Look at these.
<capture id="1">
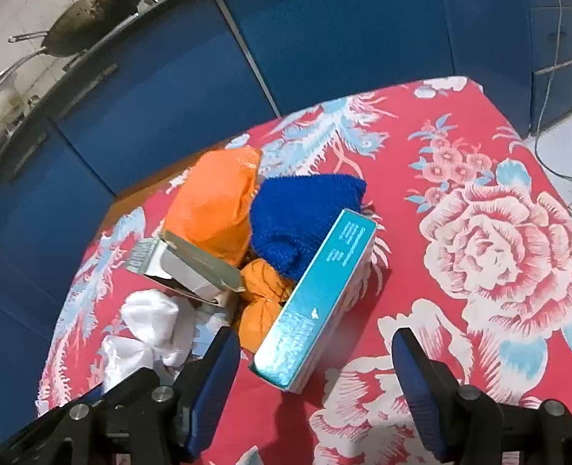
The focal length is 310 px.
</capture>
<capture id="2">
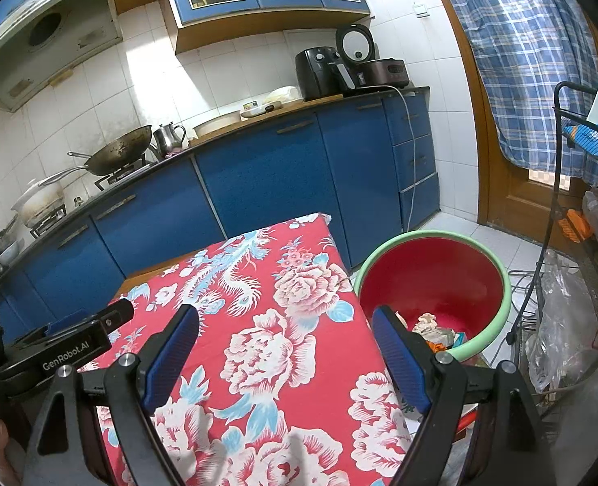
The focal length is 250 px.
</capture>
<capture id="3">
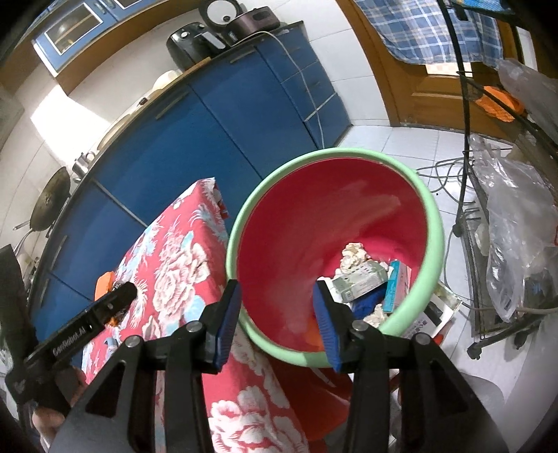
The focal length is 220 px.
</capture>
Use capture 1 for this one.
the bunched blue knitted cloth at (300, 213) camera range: 15.9 centimeters
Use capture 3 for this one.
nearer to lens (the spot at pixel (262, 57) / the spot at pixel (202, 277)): the spot at pixel (202, 277)
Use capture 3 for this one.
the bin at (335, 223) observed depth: 36.3 centimeters
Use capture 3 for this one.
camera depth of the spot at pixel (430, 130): 87.8 centimeters
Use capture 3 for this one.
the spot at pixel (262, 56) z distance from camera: 73.0 centimeters
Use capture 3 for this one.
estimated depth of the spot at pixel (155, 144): 60.0 centimeters
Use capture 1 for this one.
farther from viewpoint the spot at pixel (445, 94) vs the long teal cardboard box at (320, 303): the spot at pixel (445, 94)
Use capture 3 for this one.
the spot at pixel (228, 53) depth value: 63.2 centimeters
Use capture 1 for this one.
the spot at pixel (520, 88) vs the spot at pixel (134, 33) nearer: the spot at pixel (134, 33)
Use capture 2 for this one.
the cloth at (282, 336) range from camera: 29.4 centimeters
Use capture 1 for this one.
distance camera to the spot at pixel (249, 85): 54.3 centimeters
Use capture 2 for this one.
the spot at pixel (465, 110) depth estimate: 93.7 centimeters
